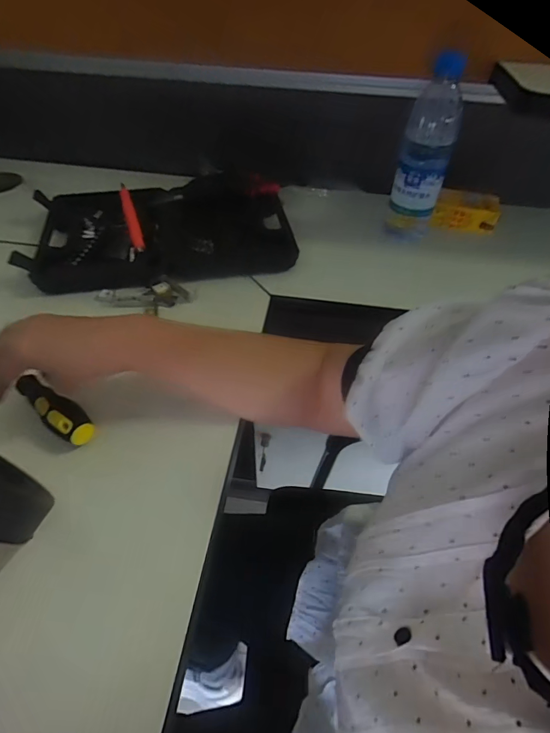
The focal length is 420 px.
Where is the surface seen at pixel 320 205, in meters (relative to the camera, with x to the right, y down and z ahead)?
(0.074, -0.262, 0.677)

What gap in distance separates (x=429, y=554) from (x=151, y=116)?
28.37 inches

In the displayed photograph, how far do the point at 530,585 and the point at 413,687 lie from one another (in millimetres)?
92

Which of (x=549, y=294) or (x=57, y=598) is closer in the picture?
(x=549, y=294)

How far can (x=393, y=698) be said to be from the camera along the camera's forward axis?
0.752 feet

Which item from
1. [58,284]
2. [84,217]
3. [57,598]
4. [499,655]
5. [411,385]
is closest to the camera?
[499,655]

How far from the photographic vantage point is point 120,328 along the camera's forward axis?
341mm

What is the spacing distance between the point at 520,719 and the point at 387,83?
0.694m

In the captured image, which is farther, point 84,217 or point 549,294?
point 84,217

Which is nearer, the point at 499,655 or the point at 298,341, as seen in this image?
the point at 499,655

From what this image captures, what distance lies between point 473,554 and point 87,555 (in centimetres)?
32.8

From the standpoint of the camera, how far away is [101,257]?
0.534 metres

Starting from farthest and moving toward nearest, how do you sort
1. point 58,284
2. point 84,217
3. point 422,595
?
point 84,217 > point 58,284 > point 422,595

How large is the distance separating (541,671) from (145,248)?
1.829 ft

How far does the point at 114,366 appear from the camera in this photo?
34.7 centimetres

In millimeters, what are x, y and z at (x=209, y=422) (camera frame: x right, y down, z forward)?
(-64, 55, 407)

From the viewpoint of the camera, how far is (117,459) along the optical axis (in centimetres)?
40.0

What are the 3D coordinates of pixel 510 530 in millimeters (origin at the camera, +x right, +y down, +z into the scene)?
(115, 80, 204)

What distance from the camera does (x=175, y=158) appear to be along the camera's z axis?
729 millimetres

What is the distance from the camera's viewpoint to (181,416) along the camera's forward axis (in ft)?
1.324

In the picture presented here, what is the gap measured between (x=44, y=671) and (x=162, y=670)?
0.093m

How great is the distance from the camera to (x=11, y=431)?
1.296ft

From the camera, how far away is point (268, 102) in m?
0.615
